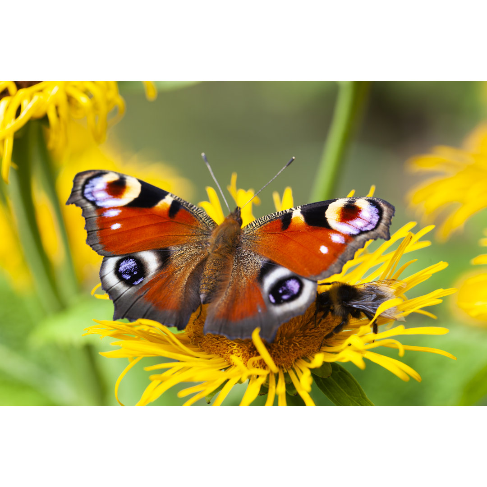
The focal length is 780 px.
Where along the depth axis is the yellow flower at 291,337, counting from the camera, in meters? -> Around 0.132 m.
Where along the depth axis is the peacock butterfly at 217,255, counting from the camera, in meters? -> Around 0.136 m.
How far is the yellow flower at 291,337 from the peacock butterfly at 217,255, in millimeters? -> Around 19 mm.
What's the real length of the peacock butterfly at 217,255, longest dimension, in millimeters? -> Around 51 mm.
